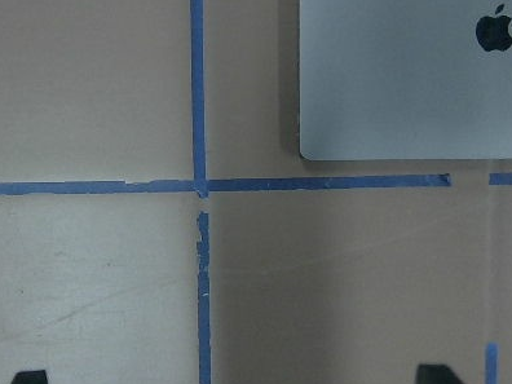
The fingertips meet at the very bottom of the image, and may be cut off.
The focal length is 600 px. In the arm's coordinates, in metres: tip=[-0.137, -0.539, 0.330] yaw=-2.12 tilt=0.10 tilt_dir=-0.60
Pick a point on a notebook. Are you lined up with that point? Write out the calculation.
Notebook: at (451, 22)
Where the gripper would land: (198, 230)
Gap right in the picture ≈ 0.206 m
Gap up in the picture ≈ 0.164 m
Picture right, in the arm's axes = (cos(yaw), sin(yaw)) = (cos(-2.12), sin(-2.12)) = (-0.522, -0.853)
Picture up, in the arm's axes = (-sin(yaw), cos(yaw)) = (0.853, -0.522)
Move = gap right × picture right + gap up × picture up = 0.206 × (-0.522, -0.853) + 0.164 × (0.853, -0.522) = (0.032, -0.261) m
New position = tip + move = (-0.137, -0.539) + (0.032, -0.261) = (-0.105, -0.800) m
Length of the move = √(0.032² + (-0.261)²) = 0.263 m
Lined up (within 0.02 m)? 0.263 ≥ 0.02, so no
